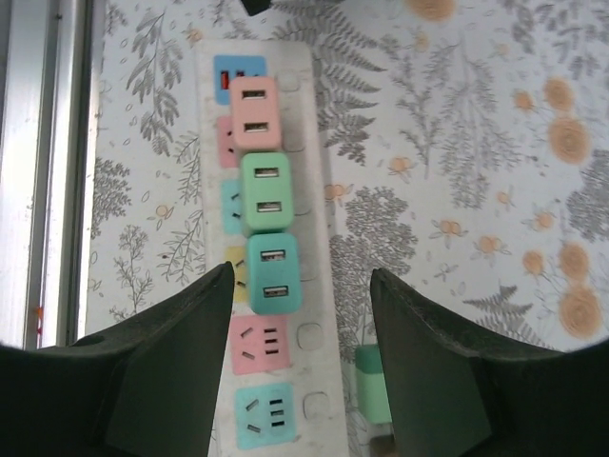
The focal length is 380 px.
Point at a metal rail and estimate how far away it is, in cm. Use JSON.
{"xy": [44, 171], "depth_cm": 24.4}
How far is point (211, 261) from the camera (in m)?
0.23
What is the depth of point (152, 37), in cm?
26.7
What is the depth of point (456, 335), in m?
0.08
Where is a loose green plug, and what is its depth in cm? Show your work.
Position in the image: (373, 387)
Endpoints: (363, 345), (376, 423)
Size in the image = sqrt((376 - 363)^2 + (423 - 345)^2) = 79 px
True size: about 4.9 cm
Depth = focal length * true size / size in the image = 380 * 4.9 / 79 = 23.6 cm
